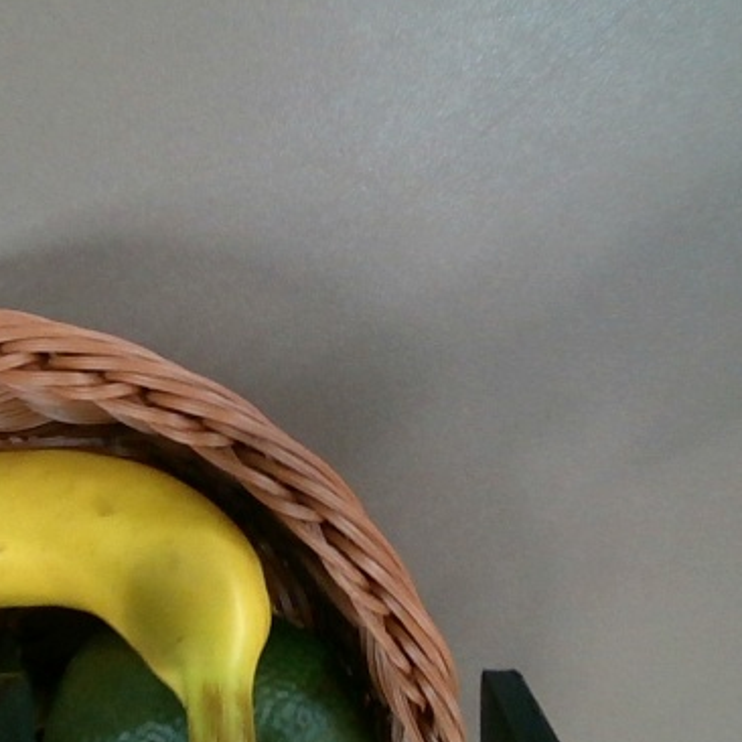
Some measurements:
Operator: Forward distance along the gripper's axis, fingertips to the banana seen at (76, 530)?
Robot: 1.0 in in the pointing direction.
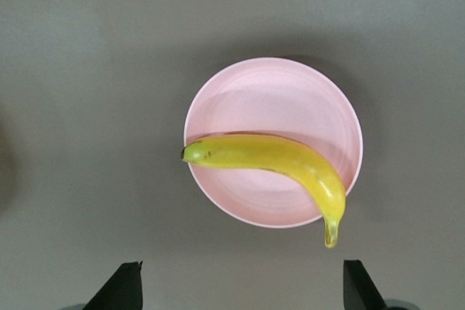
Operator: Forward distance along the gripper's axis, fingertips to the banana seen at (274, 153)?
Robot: 7.9 in in the pointing direction.
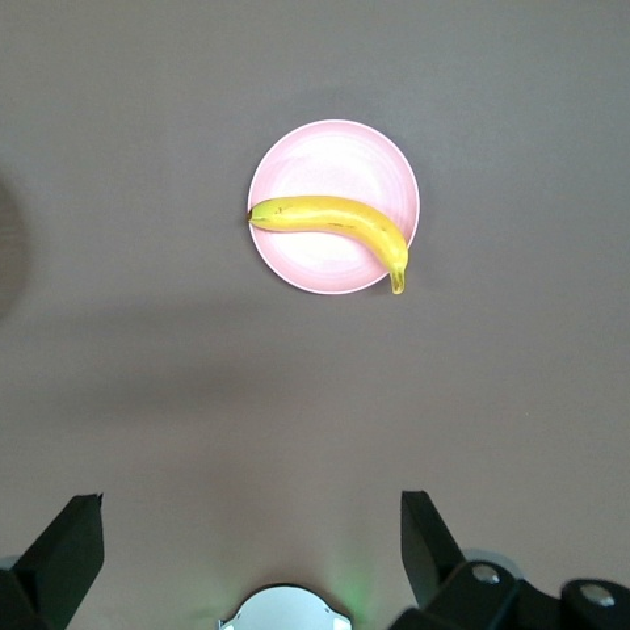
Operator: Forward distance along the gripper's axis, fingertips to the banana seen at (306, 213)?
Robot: 16.7 in in the pointing direction.
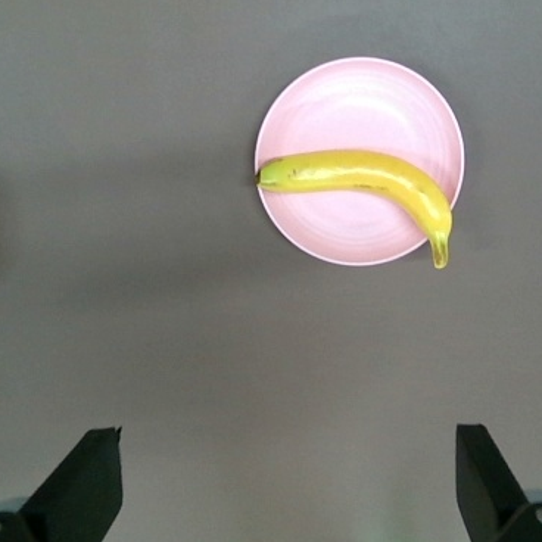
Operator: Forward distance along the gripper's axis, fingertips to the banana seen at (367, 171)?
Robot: 14.7 in in the pointing direction.
